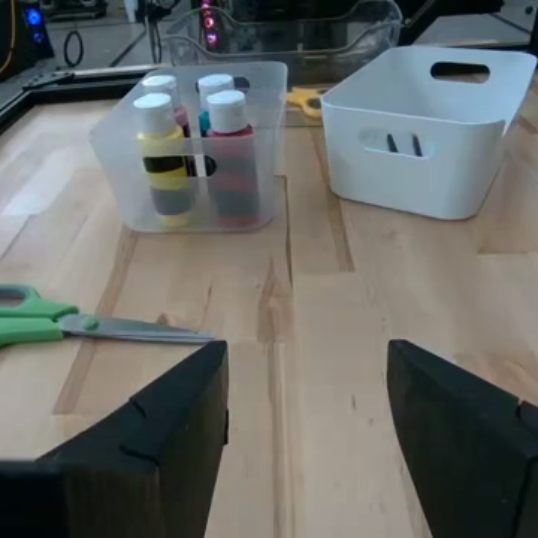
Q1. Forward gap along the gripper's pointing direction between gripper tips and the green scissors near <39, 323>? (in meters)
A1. 0.179m

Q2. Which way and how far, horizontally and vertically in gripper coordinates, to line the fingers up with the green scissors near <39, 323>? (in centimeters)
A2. 15.4cm to the left and 7.8cm down

